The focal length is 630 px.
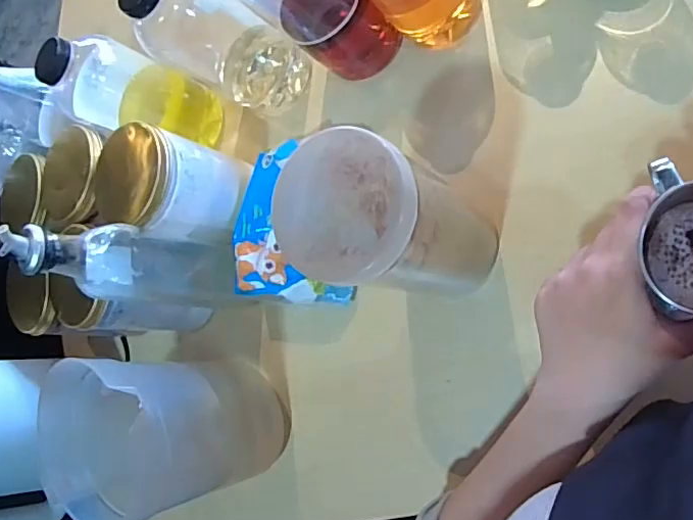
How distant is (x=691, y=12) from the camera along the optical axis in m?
0.455

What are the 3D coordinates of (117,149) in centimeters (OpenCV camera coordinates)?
(-20.6, -8.8, 51.7)

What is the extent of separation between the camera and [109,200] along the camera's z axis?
0.520m

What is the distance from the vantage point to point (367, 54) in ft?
1.898

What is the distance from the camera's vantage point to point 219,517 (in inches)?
24.91

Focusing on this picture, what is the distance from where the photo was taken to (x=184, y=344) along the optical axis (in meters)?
0.691

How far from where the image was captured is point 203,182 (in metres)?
0.545

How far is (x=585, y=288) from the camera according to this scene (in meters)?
0.347

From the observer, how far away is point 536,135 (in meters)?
0.513

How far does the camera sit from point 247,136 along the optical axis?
0.659m
